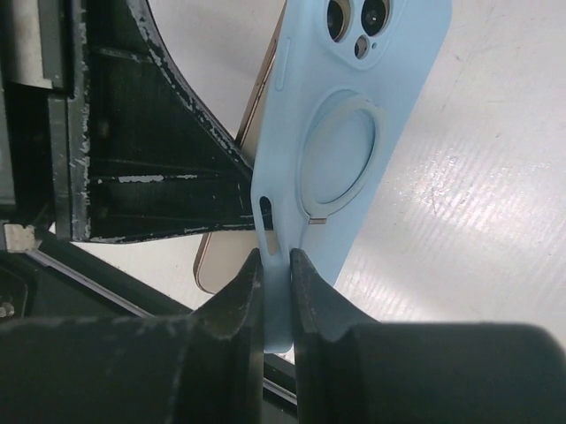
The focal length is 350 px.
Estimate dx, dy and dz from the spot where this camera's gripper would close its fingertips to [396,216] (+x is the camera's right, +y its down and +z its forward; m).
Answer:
(0.071, -0.017, 0.062)

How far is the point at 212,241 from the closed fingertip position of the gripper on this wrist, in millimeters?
34

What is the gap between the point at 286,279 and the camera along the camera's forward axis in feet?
0.413

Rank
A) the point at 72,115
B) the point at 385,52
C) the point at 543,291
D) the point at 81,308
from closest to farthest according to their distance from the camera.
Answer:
the point at 72,115 → the point at 385,52 → the point at 543,291 → the point at 81,308

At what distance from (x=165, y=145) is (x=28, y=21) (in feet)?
0.156

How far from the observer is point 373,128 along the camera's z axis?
17.7 centimetres

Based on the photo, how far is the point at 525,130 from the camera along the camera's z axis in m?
0.185

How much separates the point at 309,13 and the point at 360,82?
0.157 ft

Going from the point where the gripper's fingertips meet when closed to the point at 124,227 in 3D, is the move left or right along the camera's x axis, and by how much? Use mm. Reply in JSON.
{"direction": "left", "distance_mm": 56}

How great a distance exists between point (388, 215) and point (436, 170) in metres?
0.038

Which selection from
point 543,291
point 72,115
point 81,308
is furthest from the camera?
point 81,308

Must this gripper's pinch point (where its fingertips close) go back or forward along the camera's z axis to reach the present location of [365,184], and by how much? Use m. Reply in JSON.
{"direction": "forward", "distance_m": 0.040}

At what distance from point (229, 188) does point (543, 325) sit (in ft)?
0.645

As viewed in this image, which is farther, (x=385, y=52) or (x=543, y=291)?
(x=543, y=291)

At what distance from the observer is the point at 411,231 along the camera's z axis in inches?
8.29

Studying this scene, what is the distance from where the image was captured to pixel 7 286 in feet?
1.021

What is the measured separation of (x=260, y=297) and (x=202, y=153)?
0.192 feet

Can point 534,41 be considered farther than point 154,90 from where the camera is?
Yes

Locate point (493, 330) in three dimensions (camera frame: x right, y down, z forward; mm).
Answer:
(21, 11, 33)

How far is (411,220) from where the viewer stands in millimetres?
210

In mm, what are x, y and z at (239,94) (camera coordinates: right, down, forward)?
(-30, -81, 228)

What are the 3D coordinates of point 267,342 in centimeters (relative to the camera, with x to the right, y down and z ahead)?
(-0.6, 4.5, 12.3)

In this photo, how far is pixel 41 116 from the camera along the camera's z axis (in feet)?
0.315

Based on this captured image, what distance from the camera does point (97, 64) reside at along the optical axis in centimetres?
9.9

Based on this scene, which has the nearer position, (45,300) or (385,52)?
(385,52)

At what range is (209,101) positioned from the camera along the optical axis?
23.5cm

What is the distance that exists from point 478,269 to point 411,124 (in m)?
0.095
